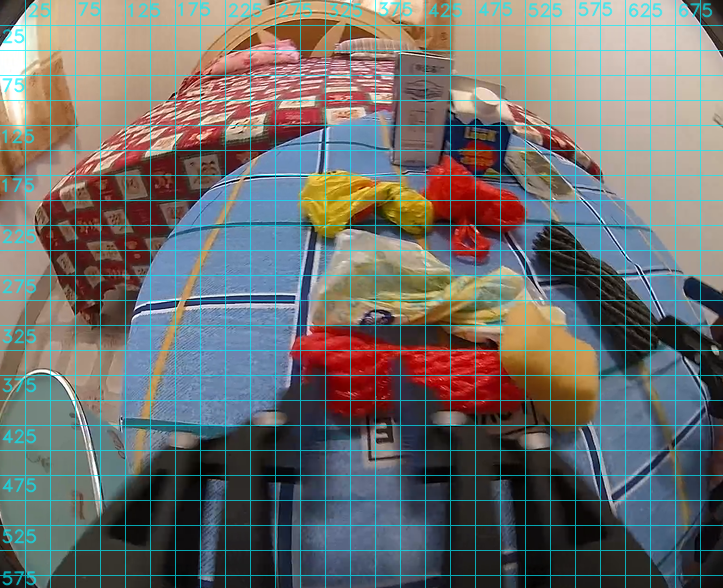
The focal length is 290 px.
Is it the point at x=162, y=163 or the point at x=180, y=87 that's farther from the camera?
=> The point at x=180, y=87
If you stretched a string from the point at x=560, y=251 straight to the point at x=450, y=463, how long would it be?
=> 18.1 centimeters
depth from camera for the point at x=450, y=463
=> 6.4 centimeters
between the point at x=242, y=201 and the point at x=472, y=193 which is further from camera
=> The point at x=242, y=201
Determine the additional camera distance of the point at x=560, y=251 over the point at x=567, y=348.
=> 7.9 centimeters
